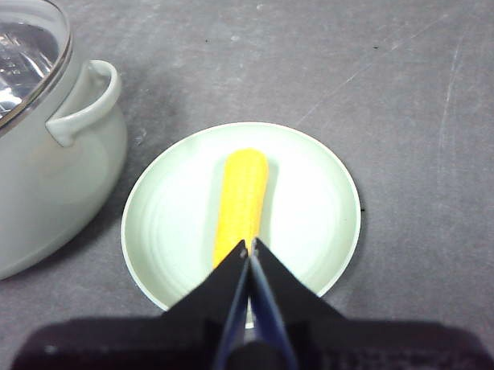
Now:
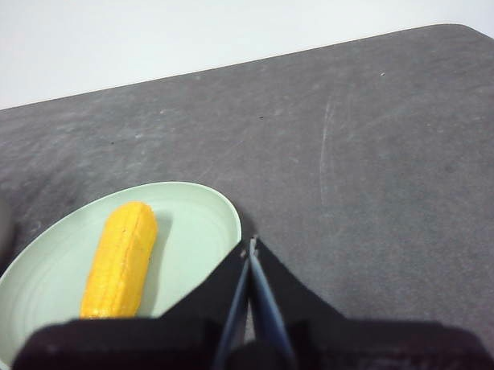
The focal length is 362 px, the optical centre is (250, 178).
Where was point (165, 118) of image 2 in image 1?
[263, 19]
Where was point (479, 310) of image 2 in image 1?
out of view
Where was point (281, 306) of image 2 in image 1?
on the gripper
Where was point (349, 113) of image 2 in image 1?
[481, 71]
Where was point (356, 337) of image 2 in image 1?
on the gripper
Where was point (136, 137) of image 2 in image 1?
[232, 40]
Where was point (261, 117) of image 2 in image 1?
[375, 48]
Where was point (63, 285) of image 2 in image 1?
[181, 213]
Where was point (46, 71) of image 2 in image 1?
out of view
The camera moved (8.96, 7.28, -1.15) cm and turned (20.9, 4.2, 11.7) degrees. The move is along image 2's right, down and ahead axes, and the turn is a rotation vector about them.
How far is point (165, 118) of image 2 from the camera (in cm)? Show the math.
Same point in image 1: (263, 19)
Lens distortion: small
Corrected for the turn = (263, 19) rotated by (-20.9, -4.2, -11.7) degrees = (219, 162)
Disparity in x = 219 - 165 = 54 px
Pixels from centre = 219 - 250 = -31 px
Depth = (focal length × move right - pixels from centre × move ahead) / disparity = (362 × 8.96 - (-31) × (-1.15)) / 54 = (3243.52 - 35.65) / 54 = 3207.87 / 54 = 59.4 cm
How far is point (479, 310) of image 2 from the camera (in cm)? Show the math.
Same point in image 1: out of view, so can't triangulate
Estimated depth ≈ 22.0 cm
